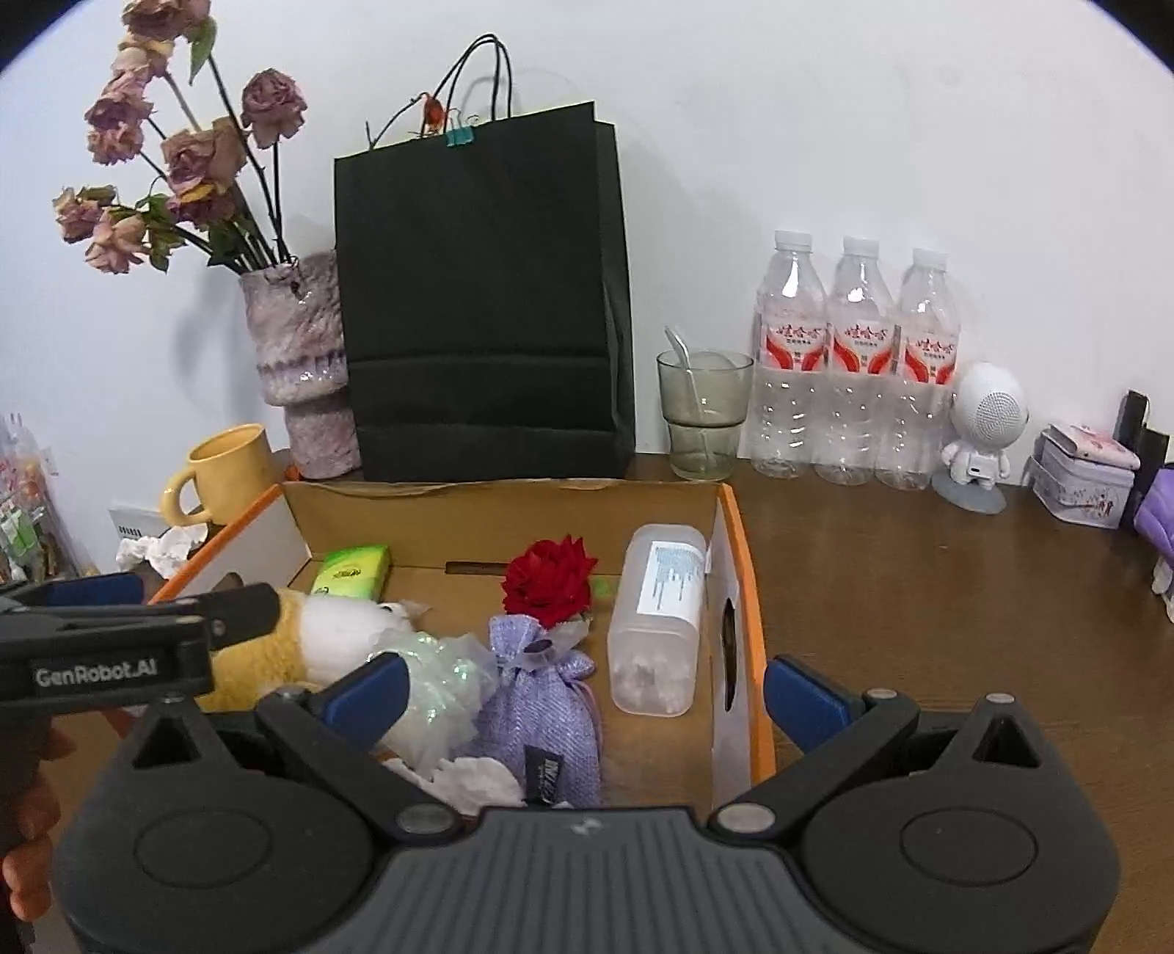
breadth of the red flower at (548,588):
4.8 centimeters
d(the box at (454,538), the red flower at (548,588)):
10.6 centimeters
deeper object, the red flower at (548,588) vs the white plastic bottle at (789,310):
The white plastic bottle
